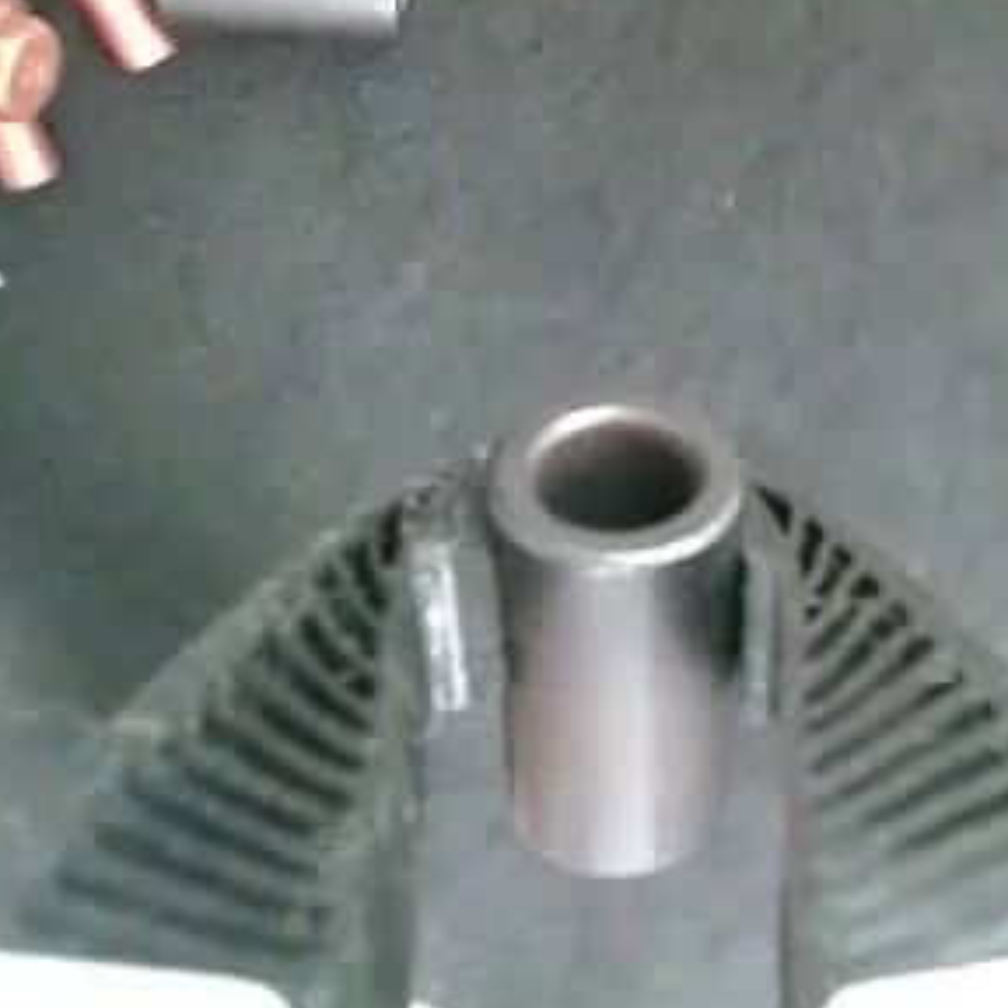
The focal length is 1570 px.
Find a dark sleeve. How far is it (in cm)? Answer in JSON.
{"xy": [614, 673], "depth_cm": 12.1}
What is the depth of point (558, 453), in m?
0.127
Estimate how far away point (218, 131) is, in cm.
24.5
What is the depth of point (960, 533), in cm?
26.8
